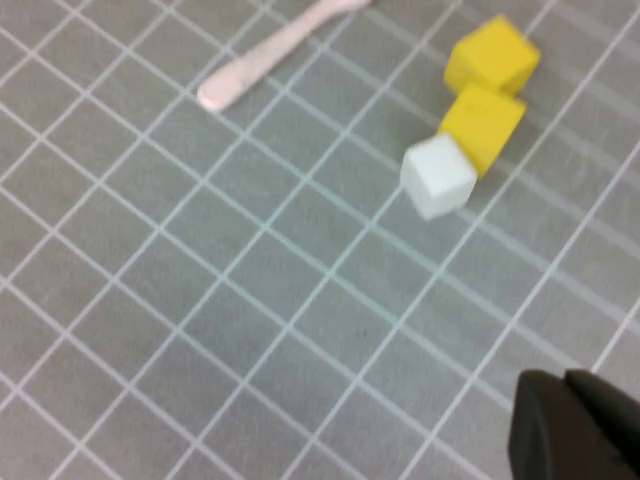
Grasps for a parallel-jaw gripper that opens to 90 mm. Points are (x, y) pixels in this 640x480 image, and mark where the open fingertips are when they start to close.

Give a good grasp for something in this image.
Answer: [[391, 206], [476, 161]]

